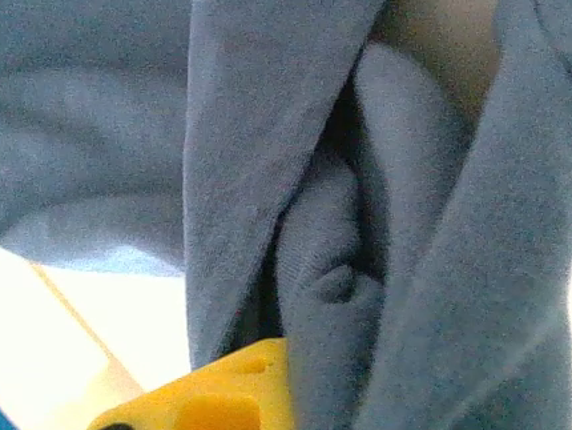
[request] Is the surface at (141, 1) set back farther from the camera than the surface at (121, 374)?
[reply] No.
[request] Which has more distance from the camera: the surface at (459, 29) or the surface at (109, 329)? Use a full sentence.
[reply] Comparing the surface at (459, 29) and the surface at (109, 329), the more distant object is the surface at (109, 329).
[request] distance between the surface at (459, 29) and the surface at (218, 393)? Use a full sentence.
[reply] Taking depth into account, the surface at (459, 29) and the surface at (218, 393) are 18.9 cm apart.
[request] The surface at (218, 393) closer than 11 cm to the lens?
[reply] Yes.
